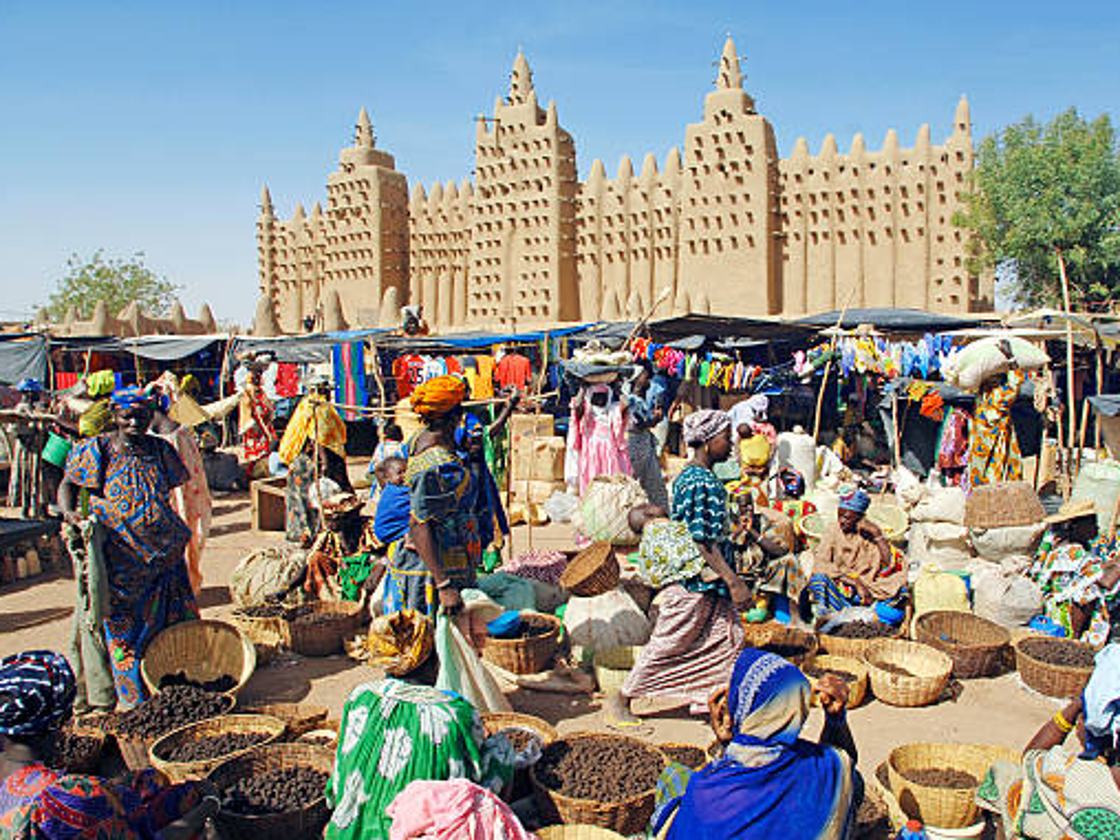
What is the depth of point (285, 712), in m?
4.613
